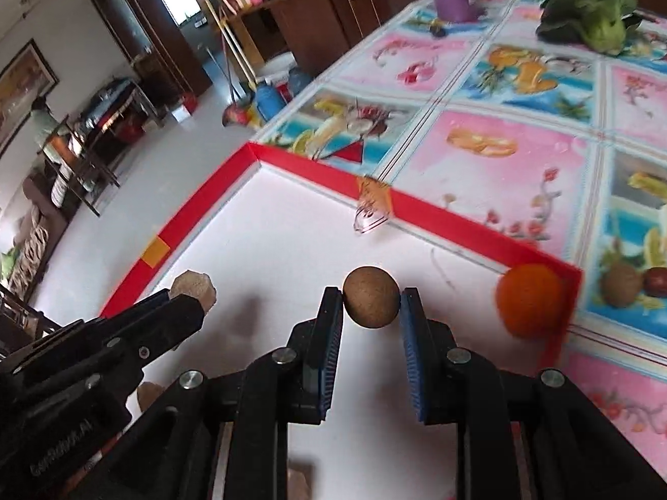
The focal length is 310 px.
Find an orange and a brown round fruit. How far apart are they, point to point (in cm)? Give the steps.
Orange: at (530, 294), depth ≈ 11.2 cm
Brown round fruit: at (370, 290), depth ≈ 11.7 cm
Difference in the image plane ≈ 6.5 cm
Depth difference = 11.7 − 11.2 = 0.5 cm
Straight-line distance = √(difference in the image plane² + depth difference²) = √(6.5² + 0.5²) = 6.5 cm
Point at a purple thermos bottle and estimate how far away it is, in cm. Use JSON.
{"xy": [457, 2], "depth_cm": 34.8}
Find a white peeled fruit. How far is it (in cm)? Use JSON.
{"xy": [190, 283], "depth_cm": 13.5}
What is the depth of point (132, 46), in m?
2.87
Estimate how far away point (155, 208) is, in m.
1.80
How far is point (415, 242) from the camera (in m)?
0.18
